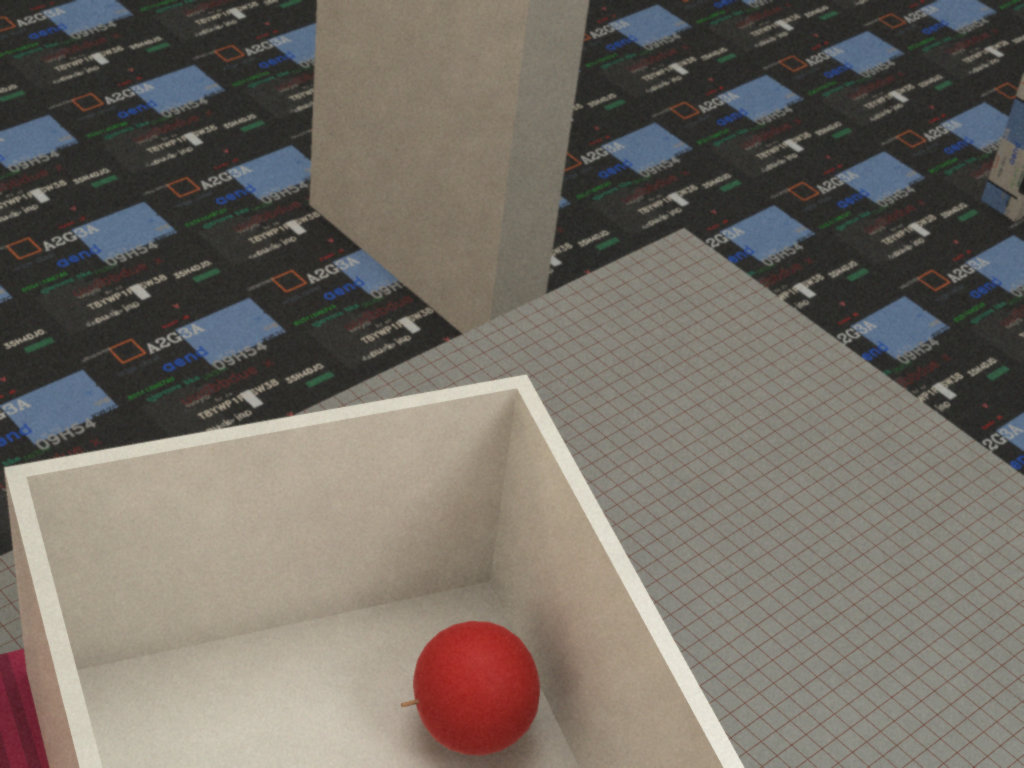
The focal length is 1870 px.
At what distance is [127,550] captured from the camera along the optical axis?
105.8 cm

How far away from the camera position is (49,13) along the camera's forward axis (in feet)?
10.779

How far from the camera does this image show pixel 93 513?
3.378ft

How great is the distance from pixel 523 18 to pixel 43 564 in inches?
60.32

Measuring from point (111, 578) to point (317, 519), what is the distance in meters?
0.122

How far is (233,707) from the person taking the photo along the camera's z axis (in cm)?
110.2

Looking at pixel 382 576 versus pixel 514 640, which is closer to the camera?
pixel 514 640

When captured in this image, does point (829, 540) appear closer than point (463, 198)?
Yes

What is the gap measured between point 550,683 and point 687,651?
0.345ft

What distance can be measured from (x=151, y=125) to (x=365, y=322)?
23.28 inches

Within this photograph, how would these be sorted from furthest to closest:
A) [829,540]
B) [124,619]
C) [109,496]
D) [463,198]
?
1. [463,198]
2. [829,540]
3. [124,619]
4. [109,496]

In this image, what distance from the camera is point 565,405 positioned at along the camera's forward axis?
1.335m

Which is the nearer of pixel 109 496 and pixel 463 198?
pixel 109 496

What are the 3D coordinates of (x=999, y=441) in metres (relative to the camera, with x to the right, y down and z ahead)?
(0.703, 0.083, 2.701)

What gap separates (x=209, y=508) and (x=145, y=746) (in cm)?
14.4

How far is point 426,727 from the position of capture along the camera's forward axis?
1073 mm

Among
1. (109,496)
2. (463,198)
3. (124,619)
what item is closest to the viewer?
(109,496)

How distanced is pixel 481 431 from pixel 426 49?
5.002 ft

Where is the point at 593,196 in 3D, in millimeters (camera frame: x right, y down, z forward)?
(133, -305, 3046)

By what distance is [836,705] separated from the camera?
1.156 m

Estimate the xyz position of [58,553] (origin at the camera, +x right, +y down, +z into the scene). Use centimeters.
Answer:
(-25.2, 9.4, 104.0)

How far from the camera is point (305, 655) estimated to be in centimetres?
113.6

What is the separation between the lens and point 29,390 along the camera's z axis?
257.4 cm
